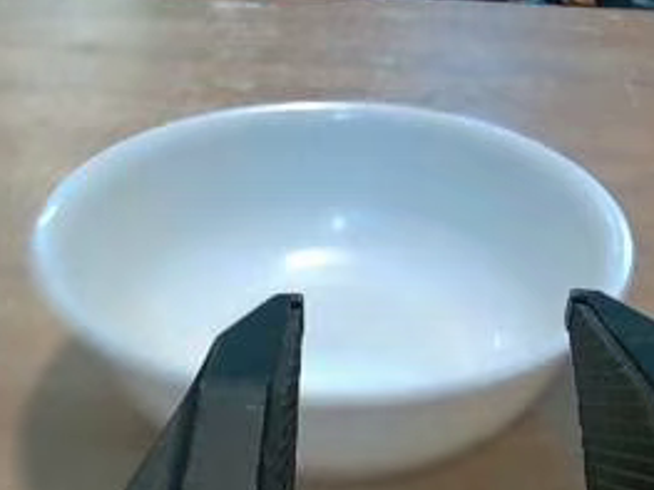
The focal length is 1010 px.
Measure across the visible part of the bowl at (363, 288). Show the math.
Real size ≈ 13.9 cm
Endpoints: (41, 288), (625, 288)
Size in the image = 625 − 41 = 584 px
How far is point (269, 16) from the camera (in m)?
0.574
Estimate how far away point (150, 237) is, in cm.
27.9
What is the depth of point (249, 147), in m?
0.314
